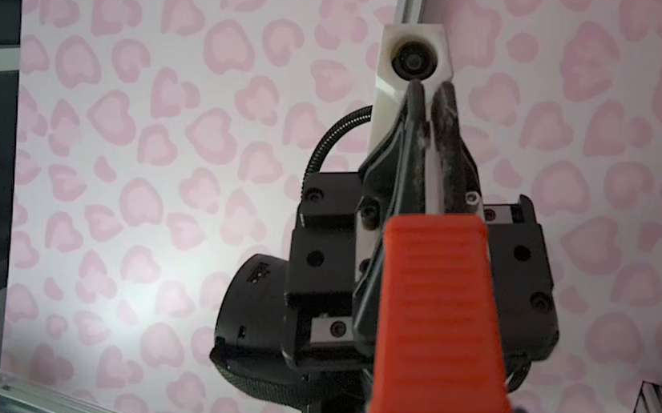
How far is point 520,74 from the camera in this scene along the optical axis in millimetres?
612

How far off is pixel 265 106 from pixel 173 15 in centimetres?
16.9

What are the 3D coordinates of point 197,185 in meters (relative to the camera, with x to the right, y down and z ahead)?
(-0.177, -0.033, 0.806)

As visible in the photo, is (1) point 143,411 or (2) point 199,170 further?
(1) point 143,411

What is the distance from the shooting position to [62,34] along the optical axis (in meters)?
0.82

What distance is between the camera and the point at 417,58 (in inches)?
9.94

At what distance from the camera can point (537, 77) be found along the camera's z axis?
605 mm

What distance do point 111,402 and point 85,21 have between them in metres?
0.54

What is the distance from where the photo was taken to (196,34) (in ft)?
2.44

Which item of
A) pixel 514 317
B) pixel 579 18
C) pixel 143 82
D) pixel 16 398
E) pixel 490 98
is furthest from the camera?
pixel 16 398

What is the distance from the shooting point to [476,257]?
0.320ft

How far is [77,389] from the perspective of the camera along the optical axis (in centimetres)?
95.8

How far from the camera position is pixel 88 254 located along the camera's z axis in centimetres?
89.7

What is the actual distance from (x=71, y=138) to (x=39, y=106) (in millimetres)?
64

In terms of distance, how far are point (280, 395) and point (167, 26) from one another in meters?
0.59

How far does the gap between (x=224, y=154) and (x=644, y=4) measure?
22.41 inches

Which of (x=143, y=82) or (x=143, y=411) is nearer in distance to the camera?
(x=143, y=82)

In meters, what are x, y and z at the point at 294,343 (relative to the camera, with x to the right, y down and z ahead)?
(-0.011, 0.046, 0.211)

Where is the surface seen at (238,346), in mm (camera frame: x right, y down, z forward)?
(-42, 63, 293)

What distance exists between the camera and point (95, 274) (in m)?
0.90

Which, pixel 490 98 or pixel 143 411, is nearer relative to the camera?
pixel 490 98

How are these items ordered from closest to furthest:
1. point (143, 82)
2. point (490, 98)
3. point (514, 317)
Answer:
point (514, 317)
point (490, 98)
point (143, 82)

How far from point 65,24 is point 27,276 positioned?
0.37 m
